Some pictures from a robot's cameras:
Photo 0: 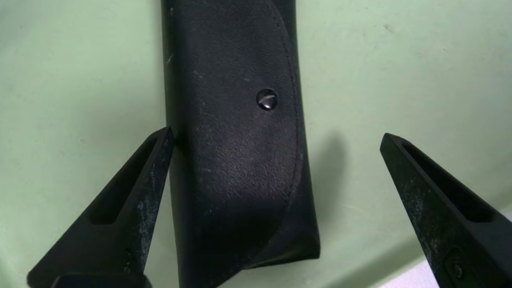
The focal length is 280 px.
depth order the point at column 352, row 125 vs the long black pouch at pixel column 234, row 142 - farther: The point at column 352, row 125.
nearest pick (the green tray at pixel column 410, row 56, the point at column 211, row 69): The point at column 211, row 69.
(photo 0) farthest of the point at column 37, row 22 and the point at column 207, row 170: The point at column 37, row 22.
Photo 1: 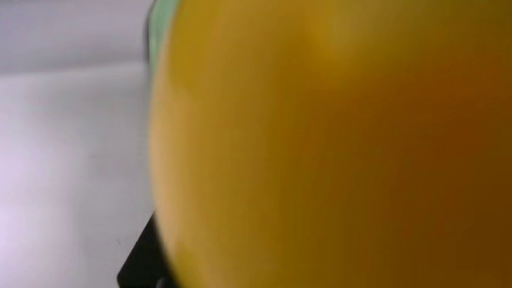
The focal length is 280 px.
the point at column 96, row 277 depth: 11.8 cm.
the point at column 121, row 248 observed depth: 12.2 cm.
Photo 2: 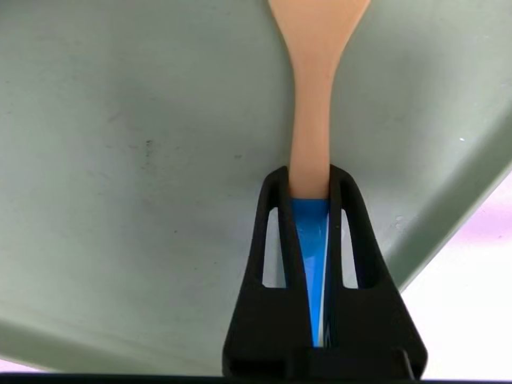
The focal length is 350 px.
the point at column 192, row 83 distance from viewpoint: 10.3 cm.
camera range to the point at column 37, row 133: 11.2 cm.
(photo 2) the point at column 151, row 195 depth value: 12.1 cm.
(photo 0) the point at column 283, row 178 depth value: 12.4 cm.
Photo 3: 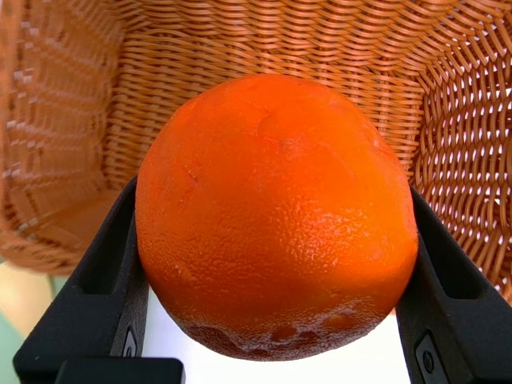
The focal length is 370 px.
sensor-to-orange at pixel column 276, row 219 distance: 7.2 cm.
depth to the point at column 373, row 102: 27.3 cm.
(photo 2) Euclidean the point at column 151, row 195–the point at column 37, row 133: 3.9 cm.
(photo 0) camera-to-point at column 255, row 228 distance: 12.1 cm.
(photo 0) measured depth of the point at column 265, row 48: 12.9 cm.
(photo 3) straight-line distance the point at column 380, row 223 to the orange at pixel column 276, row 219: 2.3 cm.
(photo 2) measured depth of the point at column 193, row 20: 9.5 cm.
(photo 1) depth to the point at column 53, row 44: 14.1 cm.
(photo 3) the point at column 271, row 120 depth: 8.0 cm.
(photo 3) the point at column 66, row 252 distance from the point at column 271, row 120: 14.6 cm.
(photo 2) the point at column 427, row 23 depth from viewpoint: 9.4 cm.
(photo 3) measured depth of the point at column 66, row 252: 17.7 cm.
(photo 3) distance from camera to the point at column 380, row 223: 7.8 cm.
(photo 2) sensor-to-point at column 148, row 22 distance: 9.6 cm.
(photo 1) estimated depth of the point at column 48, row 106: 13.4 cm.
